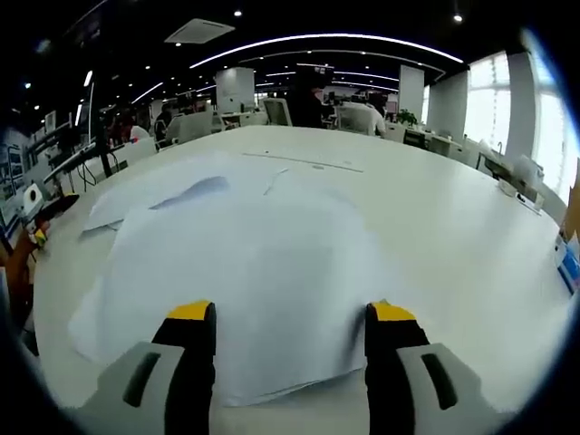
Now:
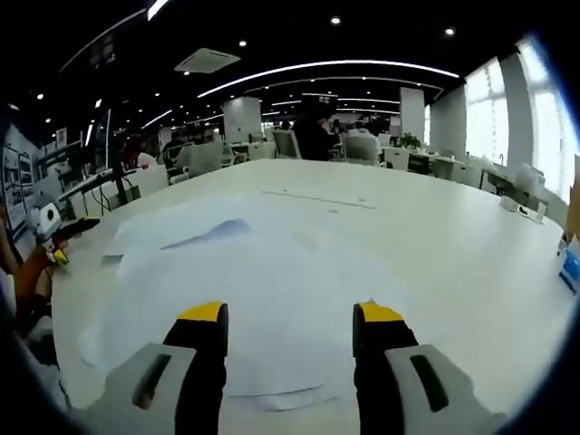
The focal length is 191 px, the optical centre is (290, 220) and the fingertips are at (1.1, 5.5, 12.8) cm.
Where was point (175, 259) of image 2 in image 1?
[155, 223]
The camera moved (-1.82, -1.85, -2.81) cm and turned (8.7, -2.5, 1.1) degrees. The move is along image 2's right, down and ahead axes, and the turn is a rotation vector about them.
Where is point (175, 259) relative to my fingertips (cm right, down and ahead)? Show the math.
In image 1: (155, 223)
Lens distortion: too large to triangulate
Depth: about 23.1 cm
Right of the camera: about -16.2 cm
Down from the camera: about 5.6 cm
From the fingertips = (right, down, depth) - fingertips = (-16.2, 5.6, 23.1) - (1.1, 5.5, 12.8) = (-17.3, 0.1, 10.3) cm
Would the fingertips close on that exact spot? no
